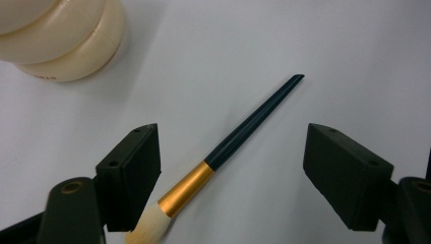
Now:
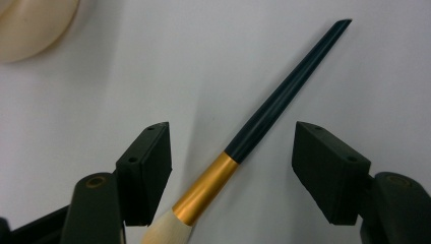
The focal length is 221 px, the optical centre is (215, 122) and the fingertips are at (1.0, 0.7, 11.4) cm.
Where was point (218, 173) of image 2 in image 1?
[197, 176]
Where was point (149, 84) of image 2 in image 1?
[157, 106]
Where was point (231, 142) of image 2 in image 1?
[209, 154]
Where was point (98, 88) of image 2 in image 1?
[119, 105]
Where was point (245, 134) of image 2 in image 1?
[221, 148]
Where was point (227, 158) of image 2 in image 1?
[205, 165]
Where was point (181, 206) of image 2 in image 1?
[165, 200]
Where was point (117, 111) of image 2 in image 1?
[129, 123]
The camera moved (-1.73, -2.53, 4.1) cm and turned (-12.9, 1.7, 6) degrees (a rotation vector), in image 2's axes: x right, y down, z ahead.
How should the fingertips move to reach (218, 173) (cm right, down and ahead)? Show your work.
Match in image 1: (197, 176)
Lens distortion: small
Without the rotation = (197, 176) rotated by (12.9, -1.7, -6) degrees = (194, 127)
Disparity in y = 127 - 173 = -46 px
Pixels from centre = 127 - 122 = 5 px
Depth = (focal length × move down - pixels from centre × move ahead) / disparity = (221 × (-2.53) - 5 × 4.1) / (-46) = (-559.13 - 20.5) / (-46) = -579.63 / (-46) = 12.6 cm
Right of the camera = (x - centre x) × depth / focal length = (218 - 215) × 12.6 / 221 = 0.2 cm
Down from the camera = (y - centre y) × depth / focal length = (173 - 122) × 12.6 / 221 = 2.9 cm
Offset = (right, down, depth) - fingertips = (0.2, 2.9, 12.6) - (1.0, 0.7, 11.4) = (-0.8, 2.2, 1.2) cm
Would closing now pinch that exact spot? no
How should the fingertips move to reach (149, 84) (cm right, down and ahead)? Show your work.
Match in image 1: (157, 106)
Lens distortion: small
Without the rotation = (157, 106) rotated by (12.9, -1.7, -6) degrees = (143, 61)
Disparity in y = 61 - 84 = -23 px
Pixels from centre = 61 - 122 = -61 px
Depth = (focal length × move down - pixels from centre × move ahead) / disparity = (221 × (-2.53) - (-61) × 4.1) / (-23) = (-559.13 - (-250.1)) / (-23) = -309.03 / (-23) = 13.4 cm
Right of the camera = (x - centre x) × depth / focal length = (149 - 215) × 13.4 / 221 = -4.0 cm
Down from the camera = (y - centre y) × depth / focal length = (84 - 122) × 13.4 / 221 = -2.3 cm
Offset = (right, down, depth) - fingertips = (-4.0, -2.3, 13.4) - (1.0, 0.7, 11.4) = (-5.0, -3.0, 2.0) cm
Would closing now pinch that exact spot? no
